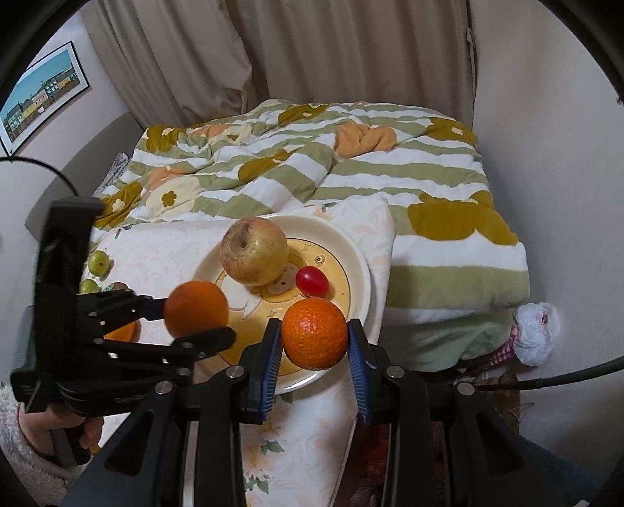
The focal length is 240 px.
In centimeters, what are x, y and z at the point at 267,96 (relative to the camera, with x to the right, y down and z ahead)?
(-26.2, -97.9, 110.6)

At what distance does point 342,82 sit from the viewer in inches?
38.56

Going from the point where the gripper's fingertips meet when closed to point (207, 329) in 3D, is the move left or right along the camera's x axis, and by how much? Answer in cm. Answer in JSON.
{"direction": "left", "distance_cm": 7.9}

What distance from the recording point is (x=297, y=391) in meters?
0.198

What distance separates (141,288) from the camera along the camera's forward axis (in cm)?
31.2

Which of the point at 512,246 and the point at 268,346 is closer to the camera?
the point at 268,346

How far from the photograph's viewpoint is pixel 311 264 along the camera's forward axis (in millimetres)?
266

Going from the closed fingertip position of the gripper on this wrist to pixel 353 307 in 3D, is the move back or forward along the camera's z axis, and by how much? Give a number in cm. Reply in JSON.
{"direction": "forward", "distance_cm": 8.9}

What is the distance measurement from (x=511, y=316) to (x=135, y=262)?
0.781m

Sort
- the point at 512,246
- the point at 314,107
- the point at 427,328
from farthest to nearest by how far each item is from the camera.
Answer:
the point at 314,107
the point at 427,328
the point at 512,246

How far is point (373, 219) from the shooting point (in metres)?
0.278

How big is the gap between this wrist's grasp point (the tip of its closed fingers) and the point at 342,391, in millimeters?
91

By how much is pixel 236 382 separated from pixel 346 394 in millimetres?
141

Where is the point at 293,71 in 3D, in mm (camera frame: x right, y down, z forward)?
(-107, -1049, 967)

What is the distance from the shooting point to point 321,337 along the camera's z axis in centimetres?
10.0

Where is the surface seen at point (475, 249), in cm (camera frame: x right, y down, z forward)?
(27.0, -2.9, 33.2)

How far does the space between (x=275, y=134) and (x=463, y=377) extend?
1.137 meters

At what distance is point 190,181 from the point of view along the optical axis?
29.52 inches

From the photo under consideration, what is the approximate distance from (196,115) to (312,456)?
1647 mm

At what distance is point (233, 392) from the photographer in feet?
0.222

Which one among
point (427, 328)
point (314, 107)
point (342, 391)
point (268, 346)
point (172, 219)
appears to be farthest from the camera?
point (314, 107)

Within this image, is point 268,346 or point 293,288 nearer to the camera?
point 268,346

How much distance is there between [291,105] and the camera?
102.8 cm

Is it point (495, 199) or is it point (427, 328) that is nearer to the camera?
point (427, 328)

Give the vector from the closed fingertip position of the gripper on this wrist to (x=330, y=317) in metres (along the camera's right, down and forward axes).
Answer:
(0.007, -0.014, -0.024)

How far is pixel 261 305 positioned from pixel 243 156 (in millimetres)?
709

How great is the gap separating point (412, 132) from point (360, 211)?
2.098 ft
